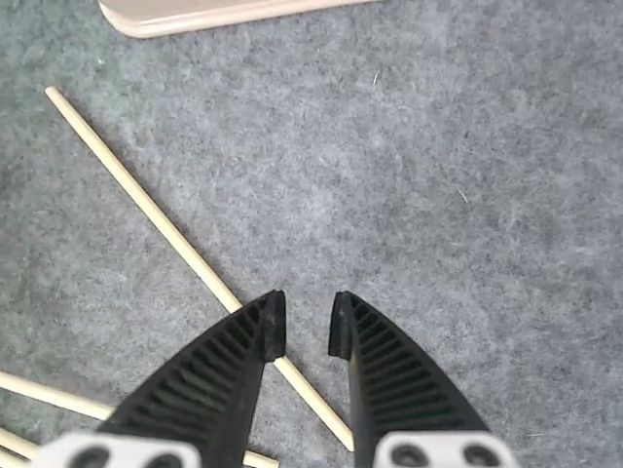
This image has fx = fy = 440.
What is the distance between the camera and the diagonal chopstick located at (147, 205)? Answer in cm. 18.2 cm
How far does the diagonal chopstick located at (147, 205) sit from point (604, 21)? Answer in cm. 19.4 cm
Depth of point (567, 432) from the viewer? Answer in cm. 17.0 cm
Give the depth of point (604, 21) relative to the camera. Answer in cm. 16.8 cm
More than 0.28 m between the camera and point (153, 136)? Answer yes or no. No
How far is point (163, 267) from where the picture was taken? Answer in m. 0.183 m
